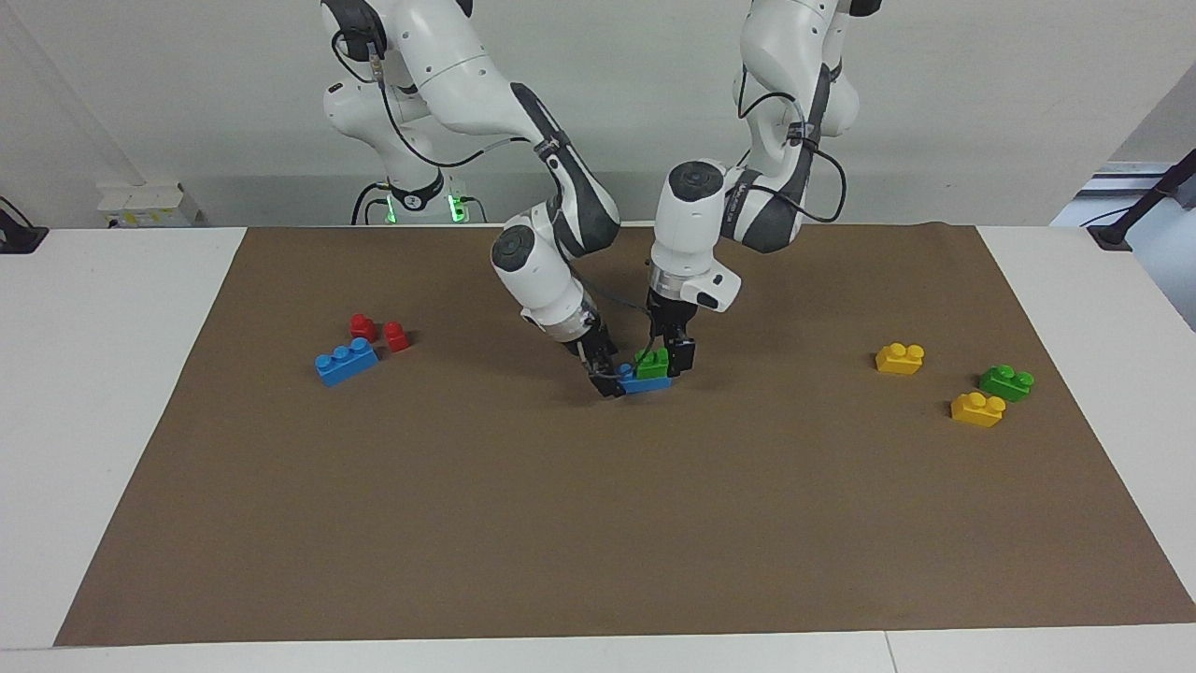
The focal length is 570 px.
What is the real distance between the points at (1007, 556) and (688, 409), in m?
0.516
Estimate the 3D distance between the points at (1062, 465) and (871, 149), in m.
1.263
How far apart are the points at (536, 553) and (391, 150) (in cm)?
85.2
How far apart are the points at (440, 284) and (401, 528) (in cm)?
48.0
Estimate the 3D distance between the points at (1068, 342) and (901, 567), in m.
0.613
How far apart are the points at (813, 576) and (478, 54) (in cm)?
86.4
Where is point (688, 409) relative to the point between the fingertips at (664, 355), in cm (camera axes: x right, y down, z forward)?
4.2, 9.4, 1.1
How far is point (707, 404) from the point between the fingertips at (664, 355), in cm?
11.7
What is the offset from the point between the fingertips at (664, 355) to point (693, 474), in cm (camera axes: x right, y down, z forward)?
4.0, 18.9, -5.7
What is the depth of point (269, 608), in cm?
79.5
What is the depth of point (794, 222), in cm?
76.7
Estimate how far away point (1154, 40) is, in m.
1.614
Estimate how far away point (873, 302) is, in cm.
112.8
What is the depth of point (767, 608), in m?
0.804
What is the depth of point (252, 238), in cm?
120.5
